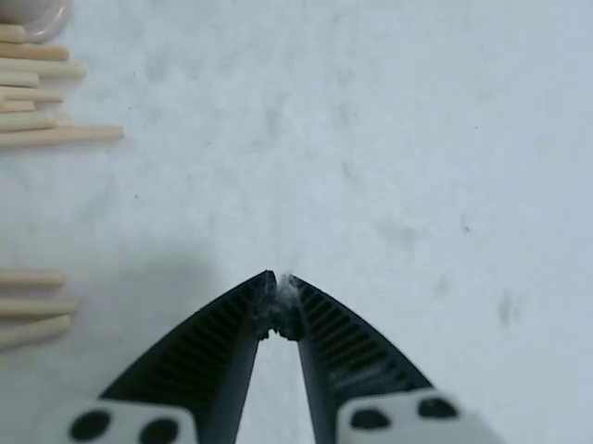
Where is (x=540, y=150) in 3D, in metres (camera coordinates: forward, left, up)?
(0.195, -0.115, 0.030)

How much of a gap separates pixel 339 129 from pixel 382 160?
2.1 centimetres

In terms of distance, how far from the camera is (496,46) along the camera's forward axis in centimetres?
20.1

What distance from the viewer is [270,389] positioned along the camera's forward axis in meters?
0.14

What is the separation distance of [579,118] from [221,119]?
17.8 cm

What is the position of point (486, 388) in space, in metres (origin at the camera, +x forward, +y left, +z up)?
(0.160, -0.074, -0.065)

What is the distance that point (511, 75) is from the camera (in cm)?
20.0

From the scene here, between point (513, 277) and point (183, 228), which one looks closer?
point (183, 228)

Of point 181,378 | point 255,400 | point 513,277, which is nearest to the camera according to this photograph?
point 181,378

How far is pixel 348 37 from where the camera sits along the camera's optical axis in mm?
175

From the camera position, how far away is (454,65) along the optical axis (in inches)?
7.47

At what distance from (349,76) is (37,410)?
15.4cm

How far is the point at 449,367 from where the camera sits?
6.18 inches

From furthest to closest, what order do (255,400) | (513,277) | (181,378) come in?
(513,277) → (255,400) → (181,378)

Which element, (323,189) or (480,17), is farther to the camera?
(480,17)

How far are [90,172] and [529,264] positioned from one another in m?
0.17

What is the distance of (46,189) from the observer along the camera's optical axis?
127 mm

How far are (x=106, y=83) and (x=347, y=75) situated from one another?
0.297ft

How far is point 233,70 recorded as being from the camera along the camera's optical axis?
0.508ft

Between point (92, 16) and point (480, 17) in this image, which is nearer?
point (92, 16)

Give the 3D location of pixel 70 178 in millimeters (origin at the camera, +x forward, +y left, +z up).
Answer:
(130, 68, 11)

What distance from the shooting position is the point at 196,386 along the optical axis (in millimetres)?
86

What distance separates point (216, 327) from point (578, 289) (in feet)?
0.55
